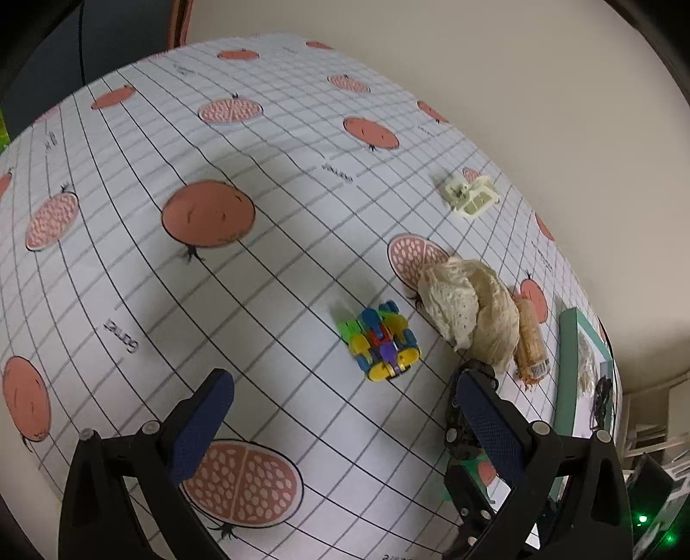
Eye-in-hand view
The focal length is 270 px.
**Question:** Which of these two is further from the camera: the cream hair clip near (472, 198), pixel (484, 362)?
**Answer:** cream hair clip near (472, 198)

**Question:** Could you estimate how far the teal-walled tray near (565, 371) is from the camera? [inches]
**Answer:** 9.4

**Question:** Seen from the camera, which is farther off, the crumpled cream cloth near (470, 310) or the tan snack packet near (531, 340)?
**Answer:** tan snack packet

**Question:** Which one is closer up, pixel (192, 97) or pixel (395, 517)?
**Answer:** pixel (395, 517)

